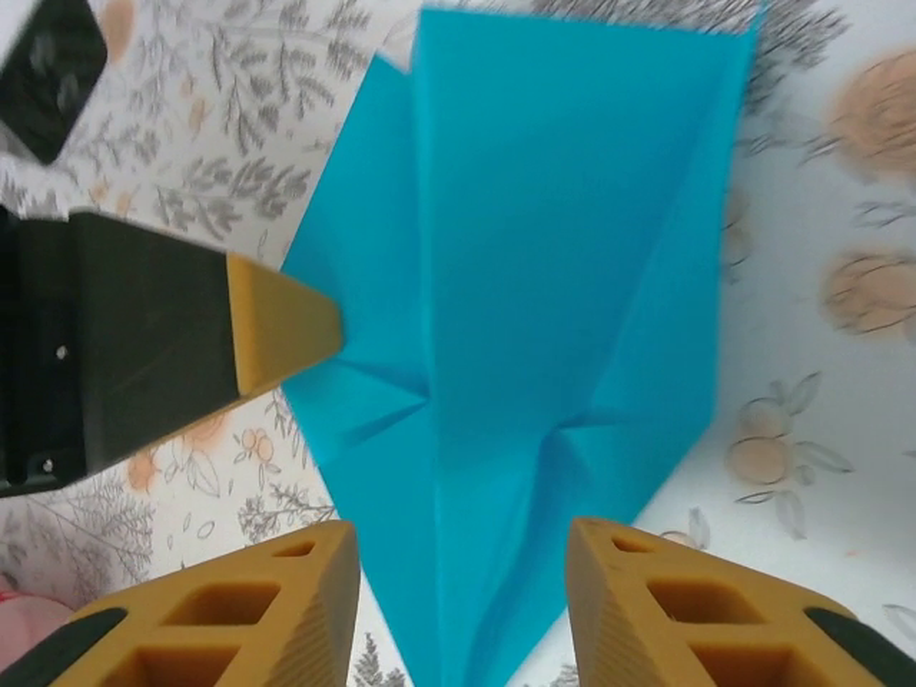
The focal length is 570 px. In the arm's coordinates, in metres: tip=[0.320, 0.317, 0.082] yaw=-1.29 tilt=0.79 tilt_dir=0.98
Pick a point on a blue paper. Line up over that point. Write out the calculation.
Blue paper: at (510, 232)
Spot straight below the gripper: (592, 499)
Gap right in the picture ≈ -0.008 m
Gap up in the picture ≈ 0.065 m
Picture right, in the arm's axes = (cos(yaw), sin(yaw)) = (cos(-1.29), sin(-1.29)) = (0.277, -0.961)
Picture up, in the arm's axes = (-sin(yaw), cos(yaw)) = (0.961, 0.277)
Move = gap right × picture right + gap up × picture up = -0.008 × (0.277, -0.961) + 0.065 × (0.961, 0.277) = (0.060, 0.026) m
New position = tip + move = (0.320, 0.317) + (0.060, 0.026) = (0.380, 0.343) m
Distance to move = √(0.060² + 0.026²) = 0.065 m
Lined up before moving (within 0.02 m)? 0.065 ≥ 0.02, so no
